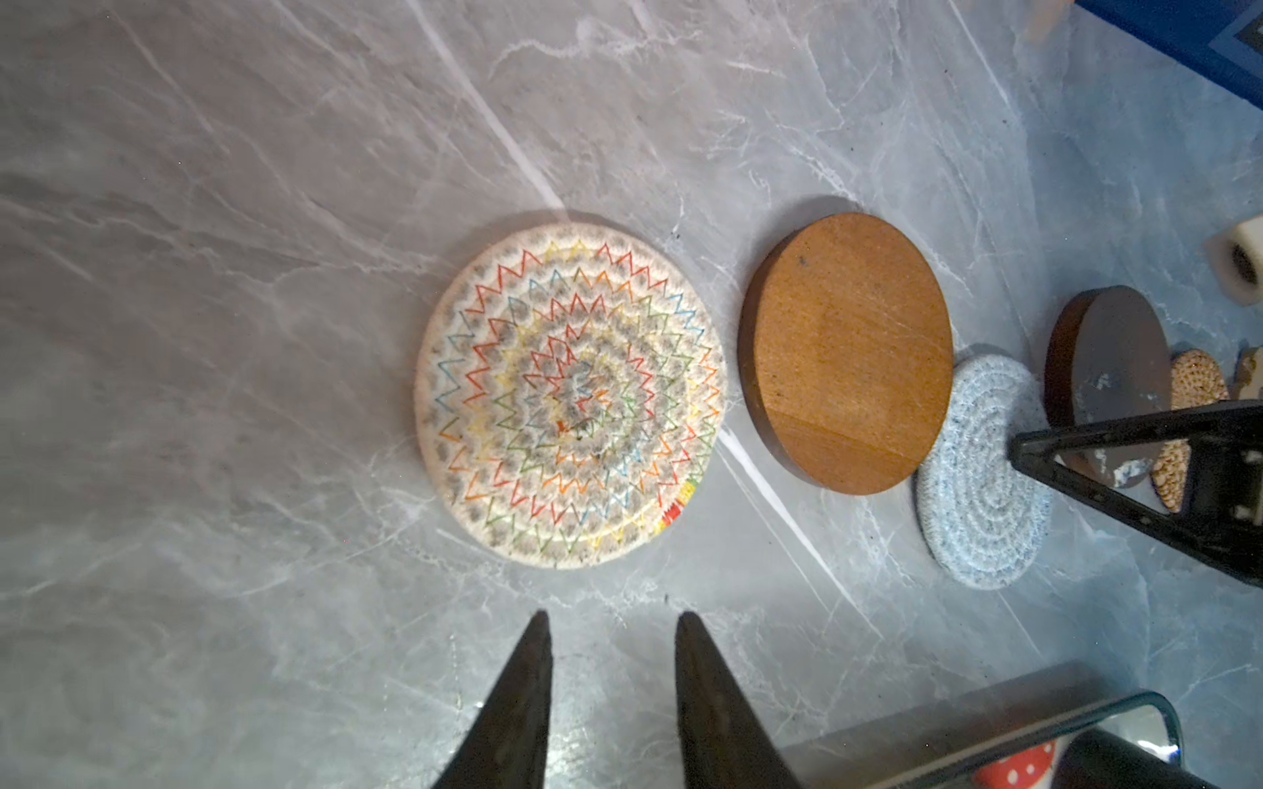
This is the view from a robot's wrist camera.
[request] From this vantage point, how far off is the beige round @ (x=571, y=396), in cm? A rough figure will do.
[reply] about 14 centimeters
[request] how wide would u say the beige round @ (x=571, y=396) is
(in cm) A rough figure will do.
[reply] about 10 centimeters
